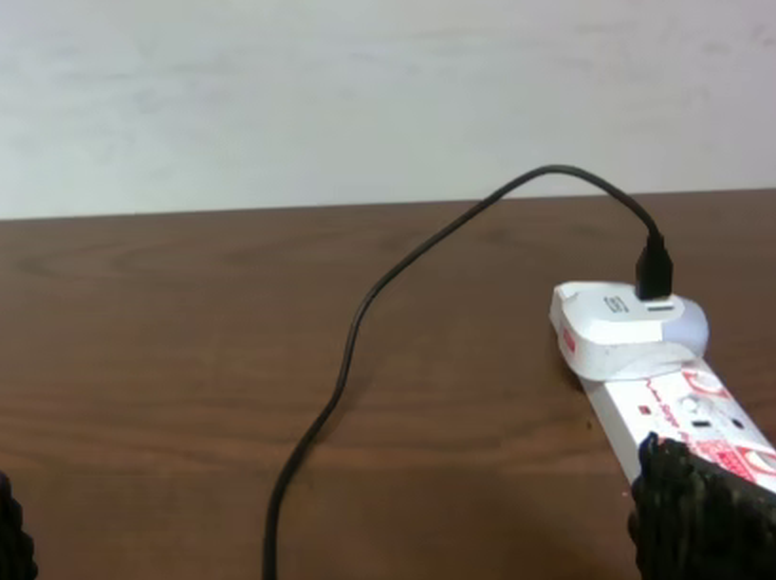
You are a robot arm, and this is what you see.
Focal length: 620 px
How far off is the plug at <627, 319> from whoever took this picture? approx. 31.7 centimeters
side-to-side offset of the plug at <627, 319> from fingertips 16.2 centimeters to the right
What left-right shift would put the TCP in line with the strip at <697, 417>? 18.6 centimeters to the right
Tell me the along-axis distance from the gripper's tips to the strip at <697, 417>. approx. 17.6 centimeters
